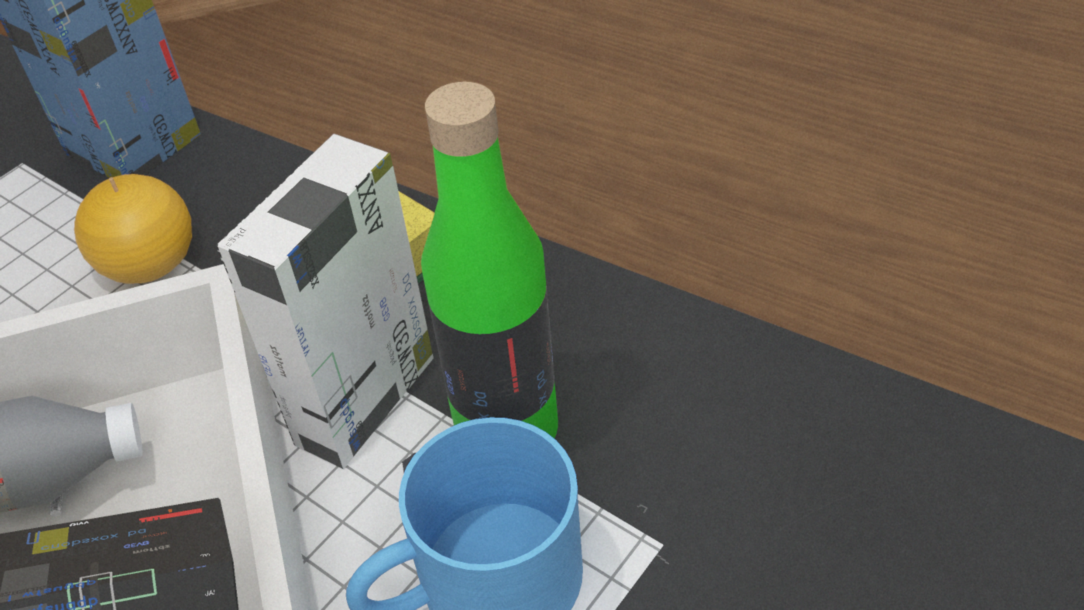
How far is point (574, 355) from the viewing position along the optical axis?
2.222 ft

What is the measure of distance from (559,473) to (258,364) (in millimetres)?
206

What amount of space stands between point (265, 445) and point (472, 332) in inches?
4.93

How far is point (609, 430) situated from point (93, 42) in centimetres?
42.8

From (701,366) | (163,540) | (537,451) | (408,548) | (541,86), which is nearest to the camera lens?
(163,540)

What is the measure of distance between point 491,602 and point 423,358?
192 millimetres

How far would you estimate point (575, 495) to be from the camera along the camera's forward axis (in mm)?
518

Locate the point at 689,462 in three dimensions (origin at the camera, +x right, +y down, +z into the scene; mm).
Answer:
(82, 88, 620)

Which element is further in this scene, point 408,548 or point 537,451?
point 537,451

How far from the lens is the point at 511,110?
1932mm

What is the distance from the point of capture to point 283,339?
21.87 inches

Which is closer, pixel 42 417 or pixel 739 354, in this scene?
pixel 42 417

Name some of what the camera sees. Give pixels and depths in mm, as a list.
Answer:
- mug (484, 519): 598 mm

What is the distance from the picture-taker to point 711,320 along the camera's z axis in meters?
0.69

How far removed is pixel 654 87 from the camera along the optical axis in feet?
6.40

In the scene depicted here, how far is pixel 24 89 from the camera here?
90.3 centimetres

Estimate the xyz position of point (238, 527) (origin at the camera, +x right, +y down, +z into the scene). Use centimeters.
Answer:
(-16.6, 12.1, 60.5)

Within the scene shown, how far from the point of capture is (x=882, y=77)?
1.93 m
